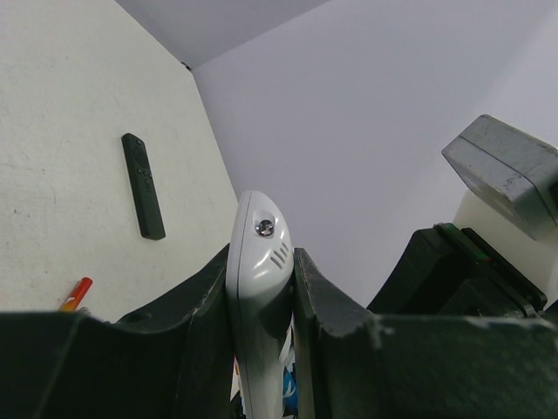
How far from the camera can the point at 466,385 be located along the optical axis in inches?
1.16

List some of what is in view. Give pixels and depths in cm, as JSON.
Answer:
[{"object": "remote control", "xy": [144, 189], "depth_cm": 44.7}]

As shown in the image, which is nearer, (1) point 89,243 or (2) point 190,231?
(1) point 89,243

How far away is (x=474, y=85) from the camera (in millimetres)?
783

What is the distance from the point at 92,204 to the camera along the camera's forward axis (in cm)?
36.2

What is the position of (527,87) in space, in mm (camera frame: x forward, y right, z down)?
(757, 560, -281)

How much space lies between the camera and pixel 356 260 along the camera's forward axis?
2.711 ft

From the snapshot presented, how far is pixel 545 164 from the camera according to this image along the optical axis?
0.369 feet

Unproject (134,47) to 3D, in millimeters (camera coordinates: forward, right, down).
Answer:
(620, -260, -302)

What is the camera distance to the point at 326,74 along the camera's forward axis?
2.844 ft

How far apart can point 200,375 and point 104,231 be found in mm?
336

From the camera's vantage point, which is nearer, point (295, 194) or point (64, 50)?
point (64, 50)

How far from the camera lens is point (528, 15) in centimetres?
76.5

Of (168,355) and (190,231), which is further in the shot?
(190,231)

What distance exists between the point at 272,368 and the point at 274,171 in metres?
0.775

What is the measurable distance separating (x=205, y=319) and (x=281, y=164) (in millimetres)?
820

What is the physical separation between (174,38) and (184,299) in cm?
87.9

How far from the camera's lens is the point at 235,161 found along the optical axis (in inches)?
35.87
